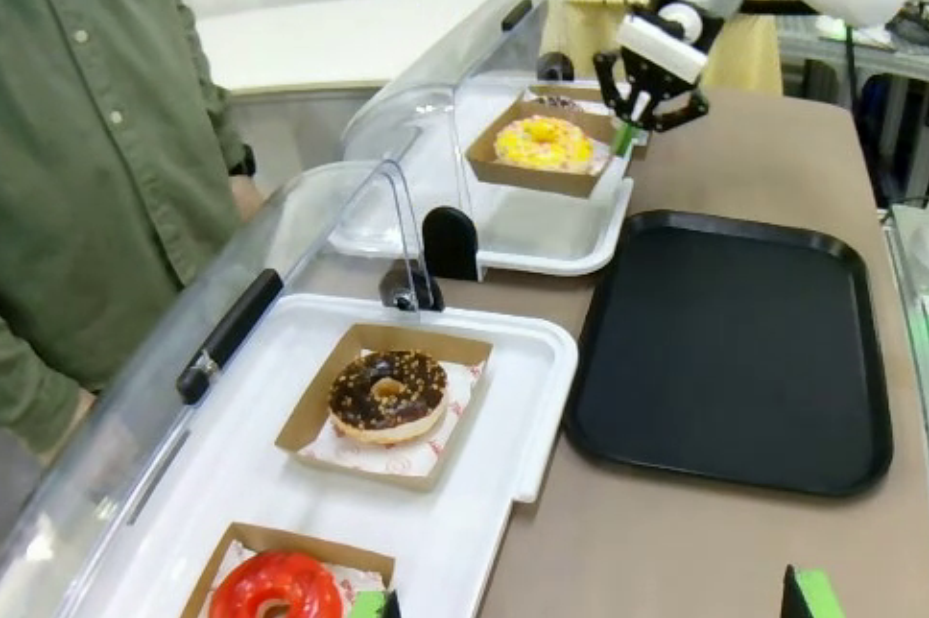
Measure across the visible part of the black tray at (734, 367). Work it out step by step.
Physical span ≈ 26.6 cm
Edge pixels: (586, 327), (882, 374)
Apparent span = √((882 - 586)² + (374 - 327)²) = 300 px
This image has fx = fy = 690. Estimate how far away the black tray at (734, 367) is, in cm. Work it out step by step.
Depth = focal length · physical span / apparent span = 690 · 26.6 / 300 = 61.2 cm
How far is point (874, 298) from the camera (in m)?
0.634
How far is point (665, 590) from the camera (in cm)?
44.2
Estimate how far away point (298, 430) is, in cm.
51.4
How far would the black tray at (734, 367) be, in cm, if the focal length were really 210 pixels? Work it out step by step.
Depth = focal length · physical span / apparent span = 210 · 26.6 / 300 = 18.6 cm
